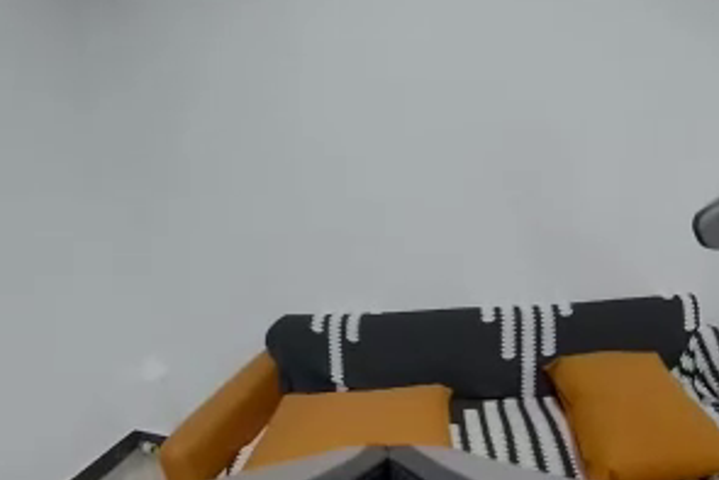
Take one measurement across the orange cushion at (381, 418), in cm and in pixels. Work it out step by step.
Real span ≈ 49.5 cm
Opposite edges: (265, 432), (449, 410)
Span in the image = √((449 - 265)² + (432 - 410)²) = 185 px
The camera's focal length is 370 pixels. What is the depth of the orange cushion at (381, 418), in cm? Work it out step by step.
Distance = focal length × real span / span in the image = 370 × 49.5 / 185 = 99.0 cm
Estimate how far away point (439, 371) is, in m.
1.163
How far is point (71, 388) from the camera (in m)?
1.244
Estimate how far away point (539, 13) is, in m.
0.954
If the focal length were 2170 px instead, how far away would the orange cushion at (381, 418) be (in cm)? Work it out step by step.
Distance = focal length × real span / span in the image = 2170 × 49.5 / 185 = 580.6 cm
